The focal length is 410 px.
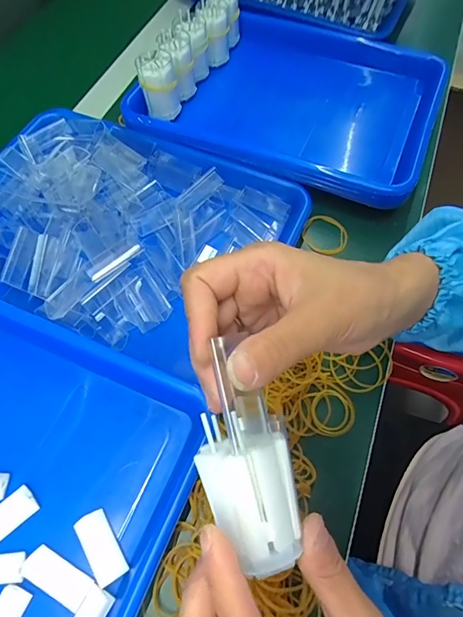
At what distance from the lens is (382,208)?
1.363 ft

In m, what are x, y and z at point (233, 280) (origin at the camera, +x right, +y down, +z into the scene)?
(0.001, -0.014, 0.204)

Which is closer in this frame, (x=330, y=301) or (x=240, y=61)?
(x=330, y=301)

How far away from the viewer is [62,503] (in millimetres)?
299

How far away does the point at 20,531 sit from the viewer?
0.947 feet

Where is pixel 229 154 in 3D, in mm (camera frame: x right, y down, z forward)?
(-2, -163, 432)

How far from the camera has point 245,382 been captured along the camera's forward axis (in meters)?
0.175

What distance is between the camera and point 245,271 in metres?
0.205

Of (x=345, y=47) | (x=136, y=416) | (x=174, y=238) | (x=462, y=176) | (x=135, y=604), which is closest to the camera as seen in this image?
(x=135, y=604)

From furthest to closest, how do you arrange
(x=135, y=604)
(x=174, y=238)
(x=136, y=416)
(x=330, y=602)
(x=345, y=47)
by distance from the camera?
1. (x=345, y=47)
2. (x=174, y=238)
3. (x=136, y=416)
4. (x=135, y=604)
5. (x=330, y=602)

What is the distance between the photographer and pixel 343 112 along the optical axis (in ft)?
1.684

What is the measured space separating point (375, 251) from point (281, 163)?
0.149 m

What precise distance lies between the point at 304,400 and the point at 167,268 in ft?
0.566

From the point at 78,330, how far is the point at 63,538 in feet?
0.516

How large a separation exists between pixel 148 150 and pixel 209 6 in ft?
0.660

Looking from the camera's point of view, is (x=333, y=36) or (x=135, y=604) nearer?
(x=135, y=604)

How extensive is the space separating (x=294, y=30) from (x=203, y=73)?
0.446 feet

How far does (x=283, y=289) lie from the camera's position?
20.7 cm

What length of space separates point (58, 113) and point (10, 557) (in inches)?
17.09

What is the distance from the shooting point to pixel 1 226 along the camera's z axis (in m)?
0.403

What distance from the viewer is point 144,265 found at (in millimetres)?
387

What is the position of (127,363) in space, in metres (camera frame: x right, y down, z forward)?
(-0.083, 0.044, 0.323)

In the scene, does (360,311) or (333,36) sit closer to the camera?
(360,311)
